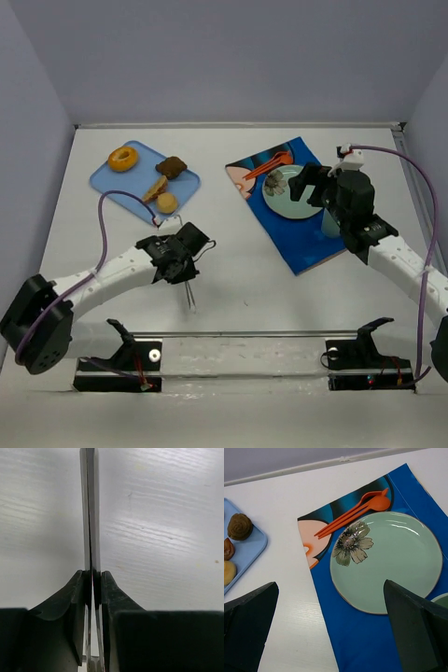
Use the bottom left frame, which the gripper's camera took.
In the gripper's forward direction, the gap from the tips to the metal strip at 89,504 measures 1.8 inches.
